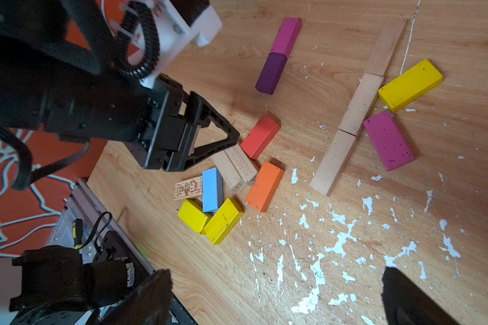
- If you pan a magnifier upward starting at the photo's bottom edge, which of the yellow block at 422,77 or the purple block at 390,145 does it pass over first?
= the purple block
- To get farther from the yellow block at 422,77, which way should the gripper slide sideways in the camera's view, right or left?
= left
- To correct an aim that landed on the red block at 265,130 when the purple block at 390,145 was the target, which way in the image should it move, right or left?
= right
- If the photo is cropped starting at the lower edge, would the magenta block at 289,28 be removed before the purple block at 390,145?
= no
- For someone opposite the camera, to bring the yellow block at 422,77 closer to the red block at 265,130, should I say move it to your left or right?
= right
